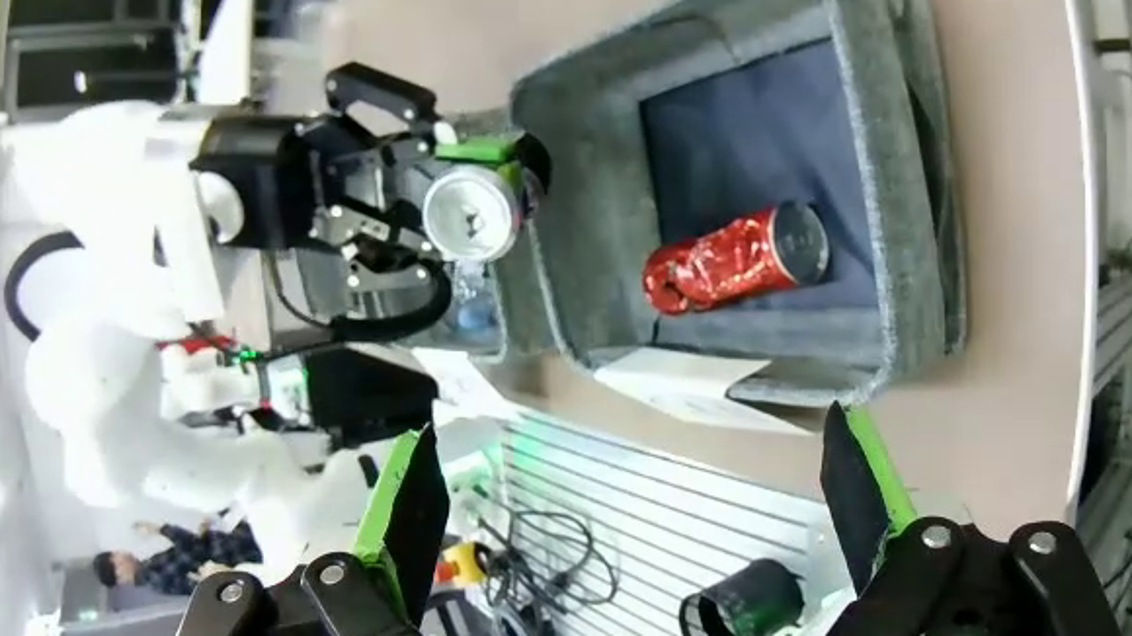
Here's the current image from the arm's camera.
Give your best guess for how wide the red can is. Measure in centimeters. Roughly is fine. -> 4 cm
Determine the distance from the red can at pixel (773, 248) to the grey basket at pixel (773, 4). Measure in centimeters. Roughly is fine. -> 14 cm
